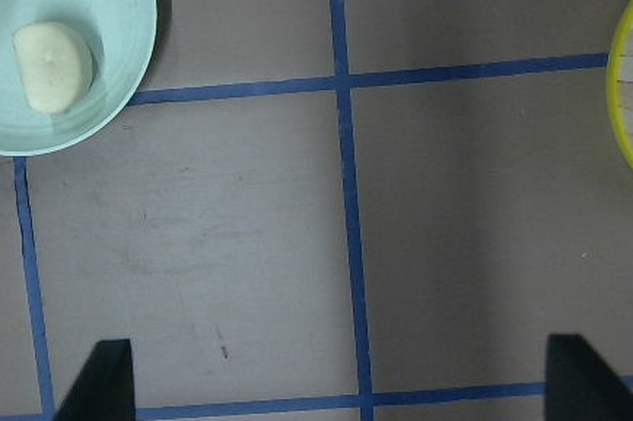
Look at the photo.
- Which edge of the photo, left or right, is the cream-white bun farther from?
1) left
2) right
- 2
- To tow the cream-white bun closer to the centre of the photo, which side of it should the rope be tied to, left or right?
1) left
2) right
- 2
